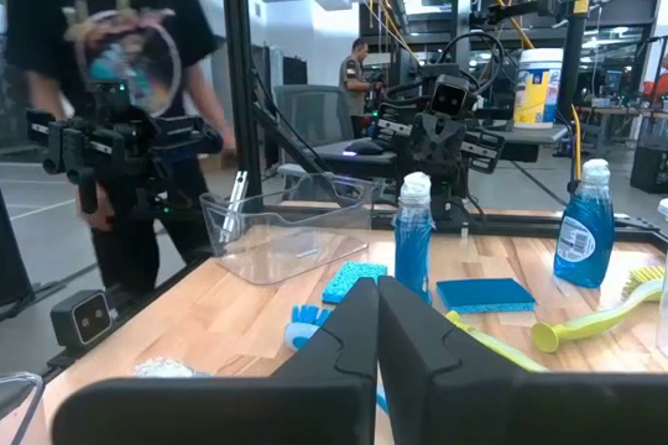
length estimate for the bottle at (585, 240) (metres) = 0.167
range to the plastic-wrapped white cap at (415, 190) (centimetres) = 31.7
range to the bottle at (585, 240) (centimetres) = 52.1
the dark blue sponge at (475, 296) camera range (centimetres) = 49.5
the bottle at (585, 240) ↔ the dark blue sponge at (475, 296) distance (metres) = 0.171
